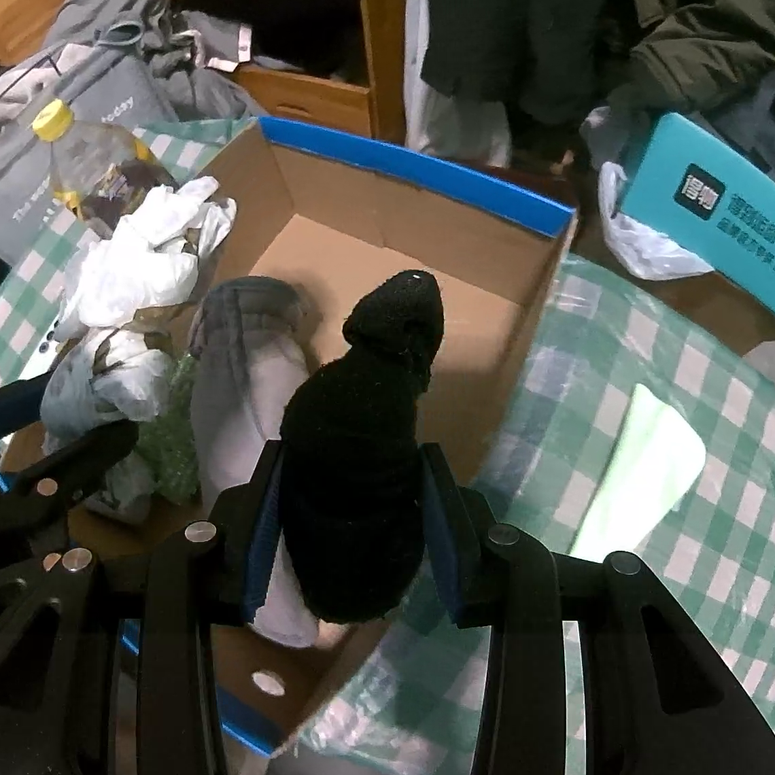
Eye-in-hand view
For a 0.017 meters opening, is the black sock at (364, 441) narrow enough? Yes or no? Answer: no
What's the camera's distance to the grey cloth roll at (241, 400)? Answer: about 0.217 meters
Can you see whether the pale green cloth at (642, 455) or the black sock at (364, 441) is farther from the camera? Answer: the pale green cloth
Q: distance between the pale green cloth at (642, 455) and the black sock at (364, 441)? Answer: about 0.241 meters
